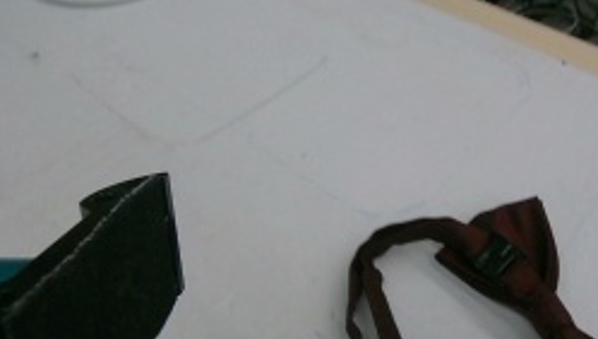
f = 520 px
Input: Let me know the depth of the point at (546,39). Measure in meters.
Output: Roughly 0.405 meters from the viewpoint.
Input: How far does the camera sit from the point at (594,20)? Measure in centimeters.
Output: That's 154.2 centimeters.
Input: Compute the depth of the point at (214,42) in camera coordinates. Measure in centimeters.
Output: Depth: 39.9 centimeters.
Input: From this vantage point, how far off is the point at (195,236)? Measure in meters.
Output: The camera is 0.272 meters from the point at (195,236).
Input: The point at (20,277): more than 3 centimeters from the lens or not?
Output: yes
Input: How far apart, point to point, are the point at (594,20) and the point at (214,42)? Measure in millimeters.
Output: roughly 1563 millimeters
